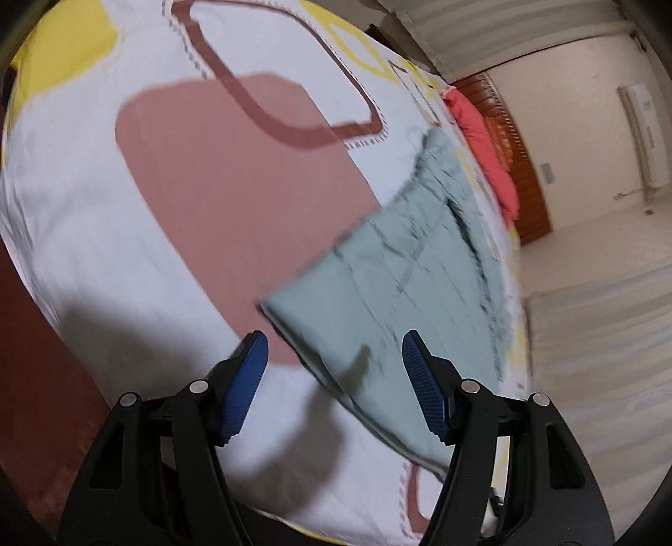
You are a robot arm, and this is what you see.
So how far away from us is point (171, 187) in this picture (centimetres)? 10.2 cm
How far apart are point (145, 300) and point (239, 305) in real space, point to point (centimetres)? 4.5 cm
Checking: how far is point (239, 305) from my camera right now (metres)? 0.117 m
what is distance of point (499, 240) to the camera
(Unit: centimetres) 90.5 cm
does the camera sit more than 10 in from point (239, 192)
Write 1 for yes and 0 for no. 0
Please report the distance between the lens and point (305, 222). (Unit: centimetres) 16.1 cm
